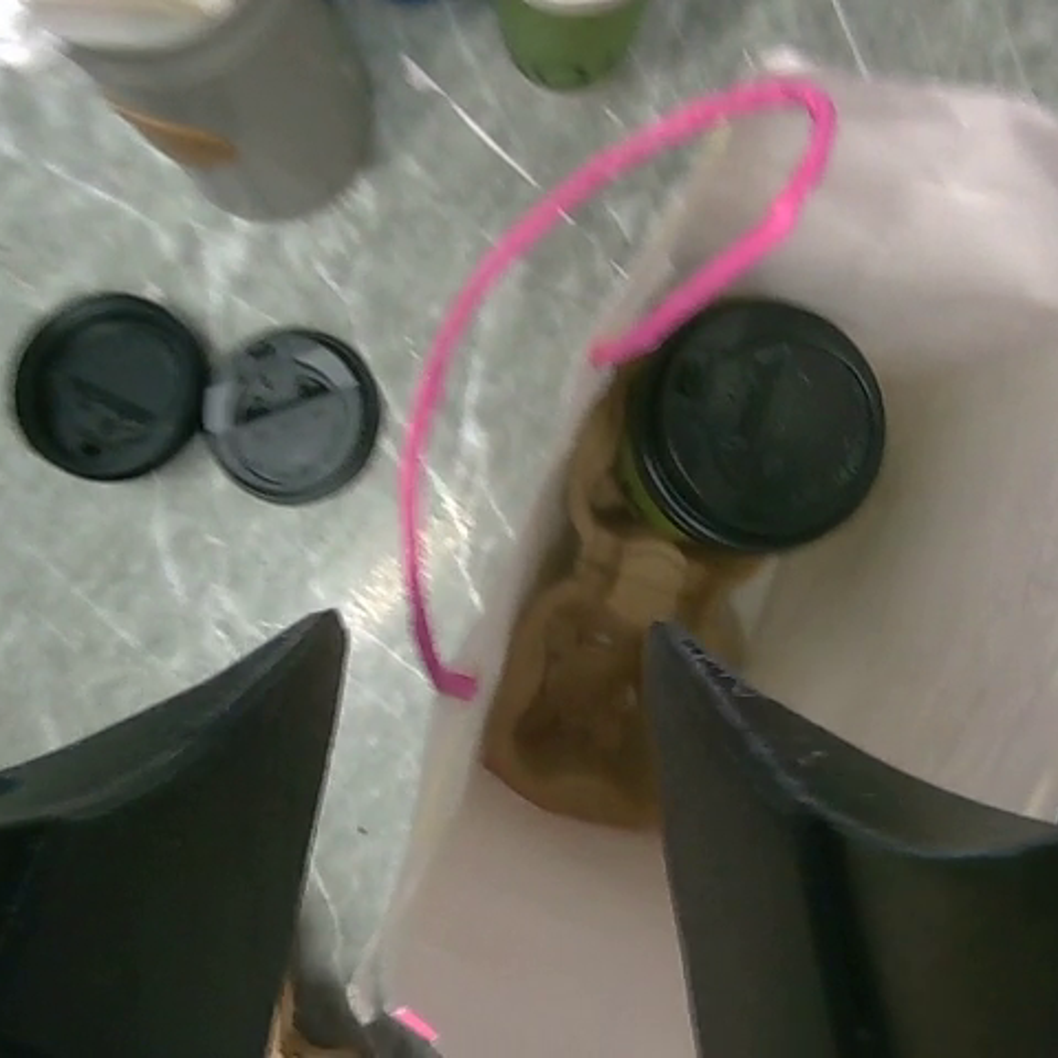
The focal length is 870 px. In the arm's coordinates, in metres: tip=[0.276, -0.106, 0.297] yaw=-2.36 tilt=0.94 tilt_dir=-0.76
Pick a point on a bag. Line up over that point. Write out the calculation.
Bag: pixel (970, 441)
Going straight down, the gripper lands at: (534, 605)
Offset right in the picture ≈ 0.140 m
Offset up in the picture ≈ 0.056 m
Picture right, in the arm's axes = (cos(yaw), sin(yaw)) = (cos(-2.36), sin(-2.36)) = (-0.710, -0.704)
Picture up, in the arm's axes = (-sin(yaw), cos(yaw)) = (0.704, -0.710)
Move = offset right * picture right + offset up * picture up = 0.140 * (-0.710, -0.704) + 0.056 * (0.704, -0.710) = (-0.060, -0.138) m
Target = tip + move = (0.276, -0.106) + (-0.060, -0.138) = (0.216, -0.244) m
Distance to move = sqrt((-0.060)^2 + (-0.138)^2) = 0.150 m
Lined up before the move (within 0.02 m)? 0.150 >= 0.02, so no
